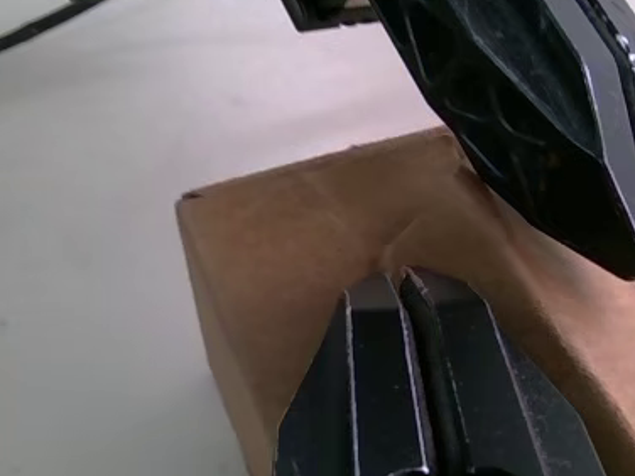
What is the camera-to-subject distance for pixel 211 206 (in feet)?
0.40

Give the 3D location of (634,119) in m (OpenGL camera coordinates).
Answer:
(0.045, 0.017, -0.092)

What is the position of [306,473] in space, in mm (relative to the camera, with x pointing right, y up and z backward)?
(-1, -22, -61)

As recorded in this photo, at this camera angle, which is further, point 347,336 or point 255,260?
point 255,260

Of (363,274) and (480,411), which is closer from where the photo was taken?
(480,411)

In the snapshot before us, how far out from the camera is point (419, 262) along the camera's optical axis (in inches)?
4.22

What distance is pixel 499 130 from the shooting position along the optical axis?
94 mm

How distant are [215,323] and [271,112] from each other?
11.8 centimetres

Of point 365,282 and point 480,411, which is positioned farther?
point 365,282

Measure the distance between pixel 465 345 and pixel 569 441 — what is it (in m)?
0.02

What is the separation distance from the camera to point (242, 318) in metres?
0.11

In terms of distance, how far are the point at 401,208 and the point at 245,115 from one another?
11.3cm

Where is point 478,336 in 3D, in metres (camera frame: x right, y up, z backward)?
(0.020, -0.012, -0.081)

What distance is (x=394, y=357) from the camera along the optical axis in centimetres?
7.4

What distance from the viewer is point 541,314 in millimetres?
95

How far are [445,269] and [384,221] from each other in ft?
0.05

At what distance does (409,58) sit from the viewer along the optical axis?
0.10 meters

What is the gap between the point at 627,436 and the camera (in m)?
0.08

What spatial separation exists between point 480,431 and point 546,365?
0.110 feet

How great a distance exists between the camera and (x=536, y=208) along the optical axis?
94 millimetres

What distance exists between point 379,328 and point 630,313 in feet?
0.15
